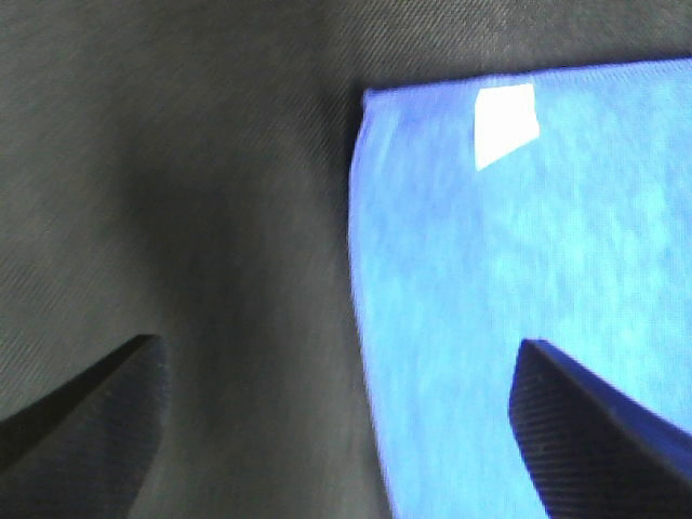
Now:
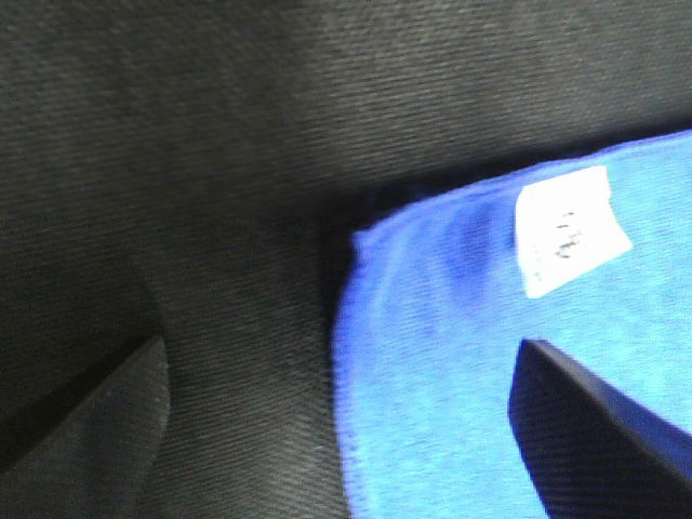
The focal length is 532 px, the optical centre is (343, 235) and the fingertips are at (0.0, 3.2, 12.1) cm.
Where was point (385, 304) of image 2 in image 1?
[385, 163]
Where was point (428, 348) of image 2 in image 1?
[412, 200]
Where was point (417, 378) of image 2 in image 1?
[404, 221]
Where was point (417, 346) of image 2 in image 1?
[405, 197]
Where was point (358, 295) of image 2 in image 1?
[367, 148]
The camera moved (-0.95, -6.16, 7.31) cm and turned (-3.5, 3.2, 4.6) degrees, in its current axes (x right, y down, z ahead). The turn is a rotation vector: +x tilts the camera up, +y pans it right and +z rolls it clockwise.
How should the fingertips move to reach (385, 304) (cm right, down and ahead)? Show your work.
In image 1: (385, 163)
Lens distortion: small
With the camera's turn undone = (385, 163) rotated by (3.5, -3.2, -4.6) degrees = (348, 128)
Shift in y = 128 - 304 = -176 px
Pixels from centre = 128 - 235 = -107 px
Depth = (focal length * move down - pixels from centre * move ahead) / shift = (532 * (-6.16) - (-107) * 7.31) / (-176) = (-3277.12 - (-782.17)) / (-176) = -2494.95 / (-176) = 14.2 cm
Right of the camera = (x - centre x) * depth / focal length = (385 - 343) * 14.2 / 532 = 1.1 cm
Down from the camera = (y - centre y) * depth / focal length = (304 - 235) * 14.2 / 532 = 1.8 cm
From the fingertips = (right, down, depth) - fingertips = (1.1, 1.8, 14.2) - (0.0, 3.2, 12.1) = (1.1, -1.4, 2.1) cm
Is that point where the fingertips would close? no
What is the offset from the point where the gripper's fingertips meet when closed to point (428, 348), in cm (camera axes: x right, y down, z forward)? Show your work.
In image 1: (412, 200)
Lens distortion: small
With the camera's turn undone = (412, 200) rotated by (3.5, -3.2, -4.6) degrees = (378, 163)
Shift in y = 163 - 348 = -185 px
Pixels from centre = 163 - 235 = -72 px
Depth = (focal length * move down - pixels from centre * move ahead) / shift = (532 * (-6.16) - (-72) * 7.31) / (-185) = (-3277.12 - (-526.32)) / (-185) = -2750.8 / (-185) = 14.9 cm
Right of the camera = (x - centre x) * depth / focal length = (428 - 343) * 14.9 / 532 = 2.4 cm
Down from the camera = (y - centre y) * depth / focal length = (348 - 235) * 14.9 / 532 = 3.2 cm
From the fingertips = (right, down, depth) - fingertips = (2.4, 3.2, 14.9) - (0.0, 3.2, 12.1) = (2.4, 0.0, 2.8) cm
Is that point where the fingertips would close? no
